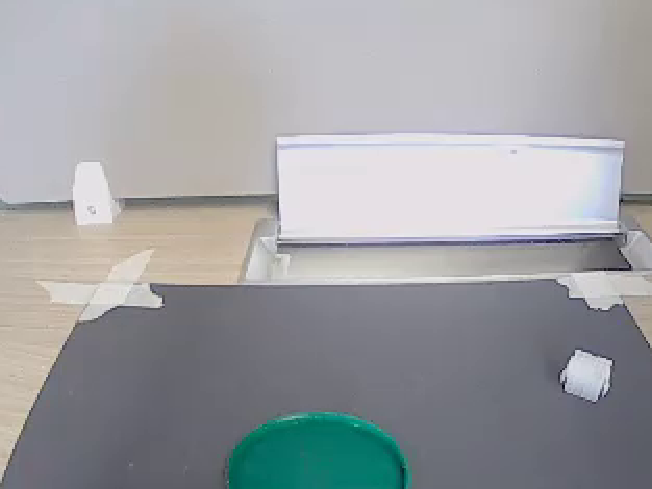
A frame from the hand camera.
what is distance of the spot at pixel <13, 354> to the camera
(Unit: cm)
34.6
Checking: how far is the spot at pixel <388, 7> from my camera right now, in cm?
44.4
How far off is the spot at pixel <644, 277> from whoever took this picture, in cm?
40.5
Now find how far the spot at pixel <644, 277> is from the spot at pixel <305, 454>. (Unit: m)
0.300
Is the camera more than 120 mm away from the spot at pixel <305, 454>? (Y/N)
Y
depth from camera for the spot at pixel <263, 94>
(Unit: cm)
48.3
